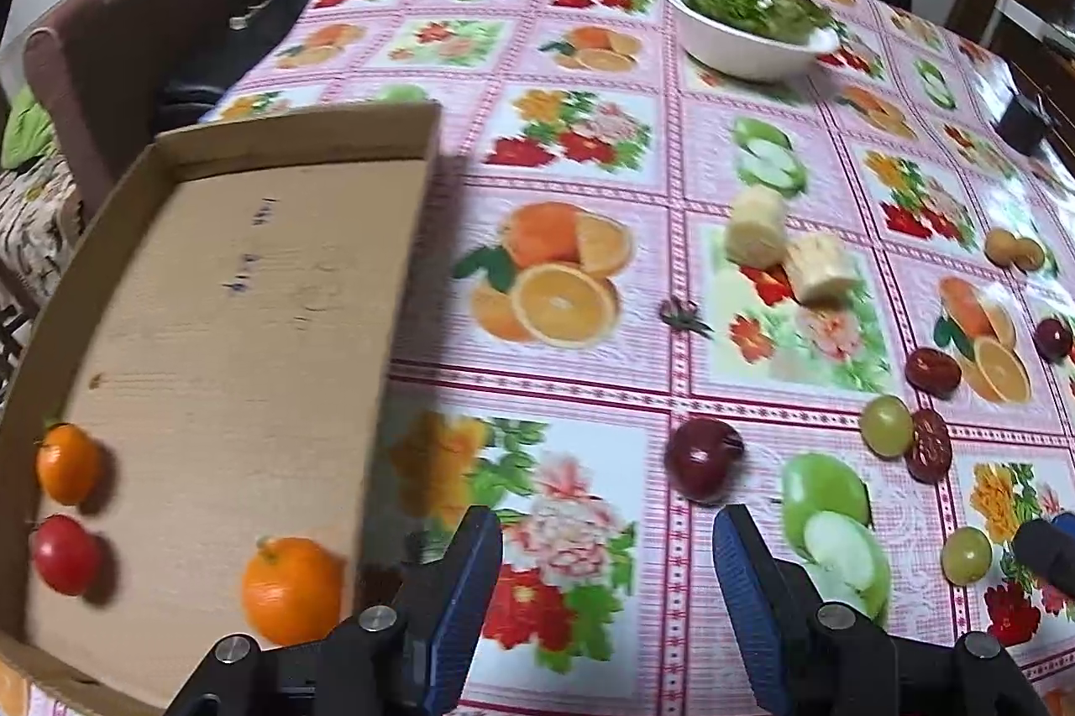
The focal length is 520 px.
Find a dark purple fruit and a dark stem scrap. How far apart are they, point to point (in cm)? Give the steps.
Dark purple fruit: pixel (704, 459), depth ~ 16.8 cm
Dark stem scrap: pixel (684, 316), depth ~ 22.2 cm
Difference in the image plane ~ 5.4 cm
Depth difference = 22.2 - 16.8 = 5.4 cm
Distance = sqrt(difference in the image plane**2 + depth difference**2) = sqrt(5.4**2 + 5.4**2) = 7.6 cm
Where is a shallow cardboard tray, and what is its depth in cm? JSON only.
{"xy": [238, 337], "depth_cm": 18.6}
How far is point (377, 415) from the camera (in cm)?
14.5
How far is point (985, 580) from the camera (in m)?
0.17
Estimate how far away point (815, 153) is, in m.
0.31
